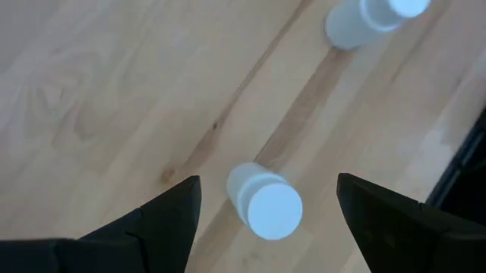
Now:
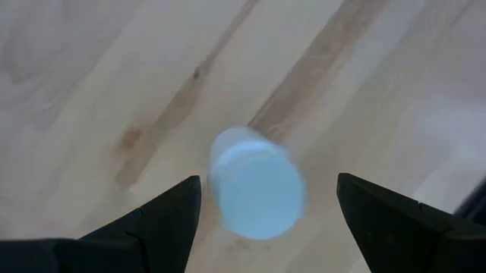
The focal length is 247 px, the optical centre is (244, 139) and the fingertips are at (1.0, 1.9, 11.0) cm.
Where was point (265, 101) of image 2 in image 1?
[265, 143]
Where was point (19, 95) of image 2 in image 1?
[84, 148]
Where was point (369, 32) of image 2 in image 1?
[336, 89]
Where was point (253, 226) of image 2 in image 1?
[266, 230]
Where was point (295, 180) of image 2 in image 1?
[294, 196]
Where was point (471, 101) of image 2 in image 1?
[414, 132]
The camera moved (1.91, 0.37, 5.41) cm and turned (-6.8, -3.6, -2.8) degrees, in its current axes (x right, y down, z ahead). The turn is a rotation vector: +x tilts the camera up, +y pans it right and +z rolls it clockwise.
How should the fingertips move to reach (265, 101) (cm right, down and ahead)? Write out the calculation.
Match in image 1: (265, 143)
Lens distortion: small
With the camera's turn undone = (265, 143) rotated by (6.8, 3.6, 2.8) degrees = (281, 115)
Disparity in x = 281 - 265 = 16 px
Pixels from centre = 281 - 244 = 37 px
Depth = (focal length * move right - pixels from centre * move ahead) / disparity = (247 * 1.91 - 37 * 5.41) / 16 = (471.77 - 200.17) / 16 = 271.6 / 16 = 17.0 cm
Right of the camera = (x - centre x) * depth / focal length = (265 - 244) * 17.0 / 247 = 1.4 cm
Down from the camera = (y - centre y) * depth / focal length = (101 - 139) * 17.0 / 247 = -2.6 cm
Offset = (right, down, depth) - fingertips = (1.4, -2.6, 17.0) - (1.0, 1.9, 11.0) = (0.4, -4.5, 6.0) cm
Between the fingers? no
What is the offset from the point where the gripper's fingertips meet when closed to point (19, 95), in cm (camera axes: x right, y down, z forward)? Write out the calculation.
Match in image 1: (84, 148)
Lens distortion: small
With the camera's turn undone = (84, 148) rotated by (6.8, 3.6, 2.8) degrees = (105, 112)
Disparity in x = 105 - 19 = 86 px
Pixels from centre = 105 - 244 = -139 px
Depth = (focal length * move right - pixels from centre * move ahead) / disparity = (247 * 1.91 - (-139) * 5.41) / 86 = (471.77 - (-751.99)) / 86 = 1223.76 / 86 = 14.2 cm
Right of the camera ≈ -13.2 cm
Down from the camera ≈ -2.6 cm
Offset = (right, down, depth) - fingertips = (-13.2, -2.6, 14.2) - (1.0, 1.9, 11.0) = (-14.2, -4.5, 3.2) cm
Between the fingers? no
